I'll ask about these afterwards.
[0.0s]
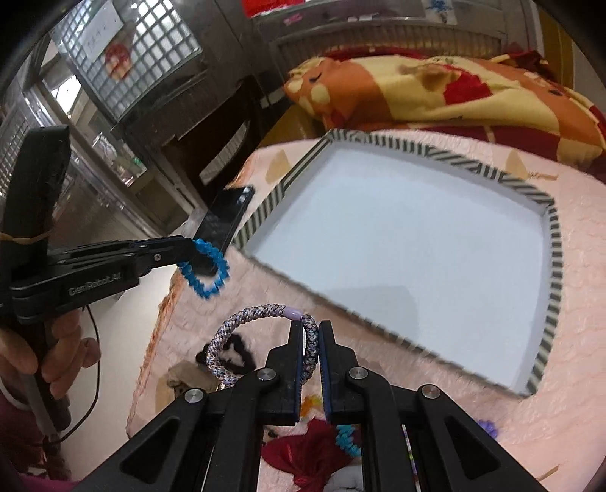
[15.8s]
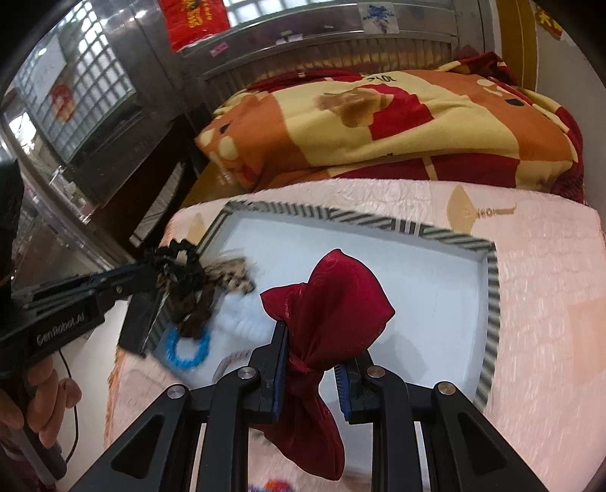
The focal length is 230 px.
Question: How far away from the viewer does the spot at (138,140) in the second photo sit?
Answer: Close to 53.6cm.

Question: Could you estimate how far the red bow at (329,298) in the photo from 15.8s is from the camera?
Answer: It's roughly 8.6cm from the lens.

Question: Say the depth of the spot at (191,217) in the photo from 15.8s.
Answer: The spot at (191,217) in the photo from 15.8s sits about 34.0cm away.

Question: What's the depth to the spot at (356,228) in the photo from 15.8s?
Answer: I'd say 24.9cm.

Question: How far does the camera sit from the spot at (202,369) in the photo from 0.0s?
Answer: About 20.7cm from the camera.

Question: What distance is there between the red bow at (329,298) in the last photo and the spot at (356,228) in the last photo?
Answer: approx 17.8cm

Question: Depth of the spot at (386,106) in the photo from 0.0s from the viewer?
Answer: Depth: 26.4cm.

